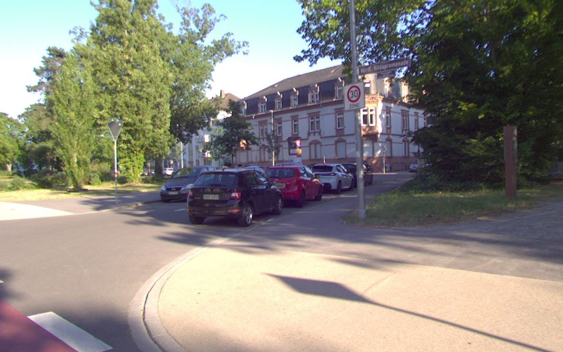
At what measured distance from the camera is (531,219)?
8028 mm

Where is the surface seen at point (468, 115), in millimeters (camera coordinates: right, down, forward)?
(6445, -2045, 14980)

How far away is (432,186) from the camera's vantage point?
15.6 meters

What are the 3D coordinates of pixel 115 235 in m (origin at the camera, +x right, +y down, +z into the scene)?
(-3.67, 1.28, 9.64)

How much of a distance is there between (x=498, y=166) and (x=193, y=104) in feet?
129

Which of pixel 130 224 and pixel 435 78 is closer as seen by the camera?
pixel 130 224

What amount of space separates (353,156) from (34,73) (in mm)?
51003

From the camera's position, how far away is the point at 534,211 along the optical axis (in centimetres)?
911

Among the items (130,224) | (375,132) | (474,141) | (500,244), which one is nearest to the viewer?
(500,244)

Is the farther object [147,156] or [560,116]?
[147,156]

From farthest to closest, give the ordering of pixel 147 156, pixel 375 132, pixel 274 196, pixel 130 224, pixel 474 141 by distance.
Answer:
pixel 375 132
pixel 147 156
pixel 474 141
pixel 274 196
pixel 130 224

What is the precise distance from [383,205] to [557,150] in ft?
33.8

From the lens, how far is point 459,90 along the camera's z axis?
1526 centimetres

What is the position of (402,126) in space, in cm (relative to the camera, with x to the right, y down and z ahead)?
(1684, -665, 6063)

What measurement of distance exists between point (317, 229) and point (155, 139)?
2530cm

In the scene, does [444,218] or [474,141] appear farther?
[474,141]

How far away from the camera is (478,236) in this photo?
7.06 metres

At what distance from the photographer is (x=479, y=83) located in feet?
51.4

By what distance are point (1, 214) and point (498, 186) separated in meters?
17.7

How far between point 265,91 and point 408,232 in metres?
67.0

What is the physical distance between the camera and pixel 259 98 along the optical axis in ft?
227

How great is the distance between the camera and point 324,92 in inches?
2304

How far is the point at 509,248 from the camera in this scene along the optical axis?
20.3 ft
